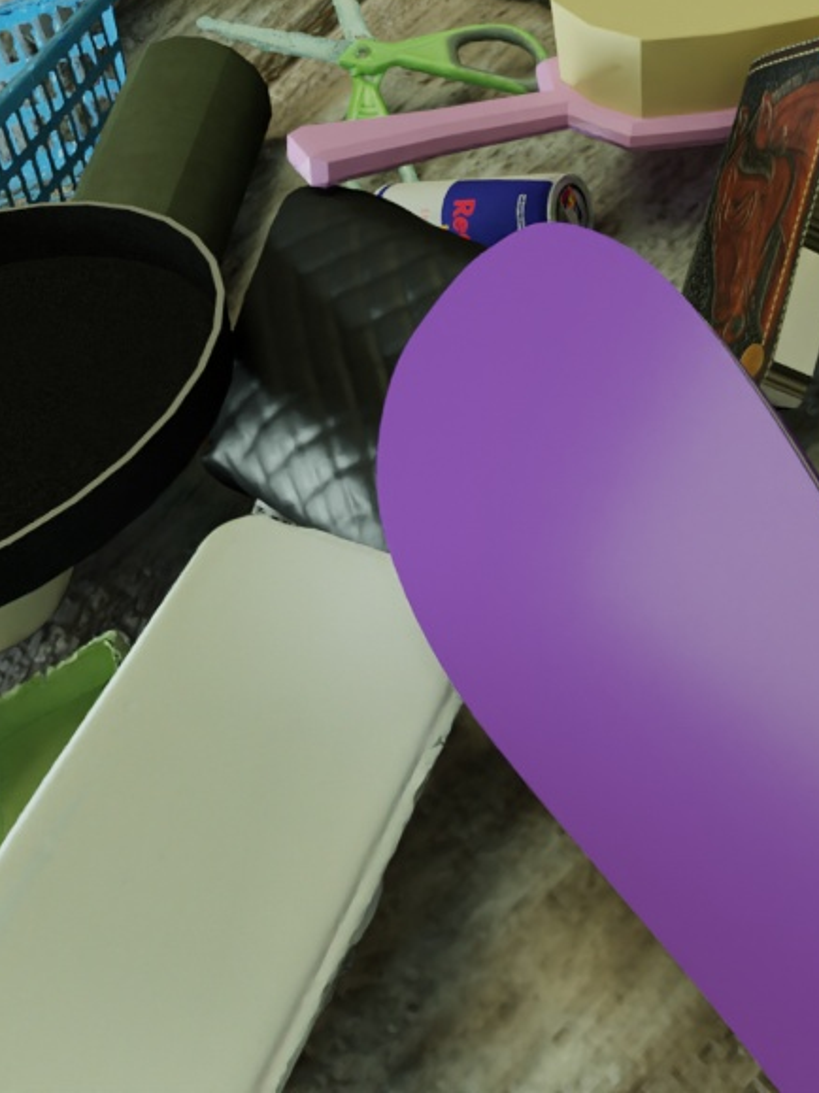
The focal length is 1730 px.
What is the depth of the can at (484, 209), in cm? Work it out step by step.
Opposite edges: (380, 196), (585, 184)
True span ≈ 8.2 cm
Span in the image = √((585 − 380)² + (196 − 184)²) = 205 px
Depth = focal length × true span ÷ span in the image = 1730 × 8.2 ÷ 205 = 69.2 cm
